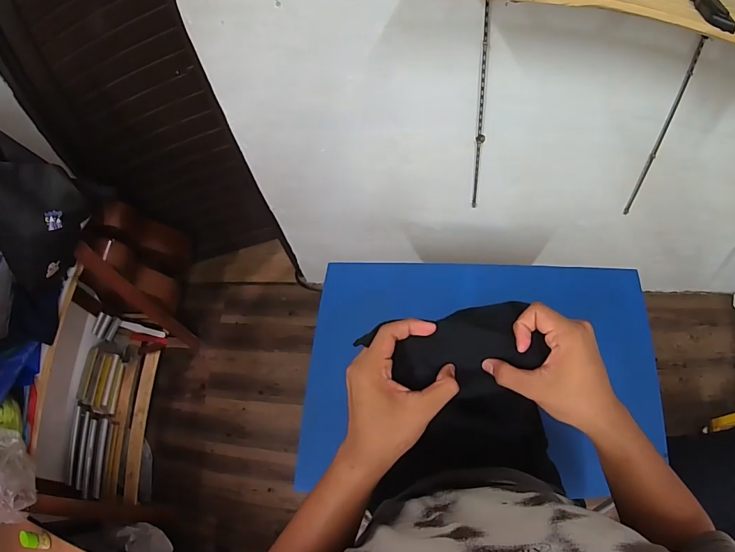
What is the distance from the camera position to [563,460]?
0.644 meters

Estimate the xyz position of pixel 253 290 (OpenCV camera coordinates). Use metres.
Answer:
(-0.538, 0.063, 1.974)

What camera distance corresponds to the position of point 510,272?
2.841 feet

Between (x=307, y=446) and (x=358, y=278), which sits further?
(x=358, y=278)

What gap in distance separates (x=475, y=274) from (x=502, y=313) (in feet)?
1.443

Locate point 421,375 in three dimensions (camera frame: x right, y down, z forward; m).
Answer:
(0.052, 0.098, 0.411)

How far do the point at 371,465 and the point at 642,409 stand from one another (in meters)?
0.582

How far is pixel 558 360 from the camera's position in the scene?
0.355 metres

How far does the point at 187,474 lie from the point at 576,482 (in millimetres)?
1489

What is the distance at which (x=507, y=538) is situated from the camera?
0.956ft

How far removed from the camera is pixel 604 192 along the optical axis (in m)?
1.138

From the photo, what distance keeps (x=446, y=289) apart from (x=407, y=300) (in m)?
0.084

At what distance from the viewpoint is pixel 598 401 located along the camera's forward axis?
0.337m

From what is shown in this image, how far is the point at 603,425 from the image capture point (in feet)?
1.103

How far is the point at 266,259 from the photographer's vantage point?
2.081 m

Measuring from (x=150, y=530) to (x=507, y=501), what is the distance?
1.458 metres

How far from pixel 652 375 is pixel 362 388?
651 millimetres

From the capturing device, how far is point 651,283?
4.928 ft

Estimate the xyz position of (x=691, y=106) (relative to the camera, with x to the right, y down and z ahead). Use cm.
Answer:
(78.8, -45.5, 78.8)
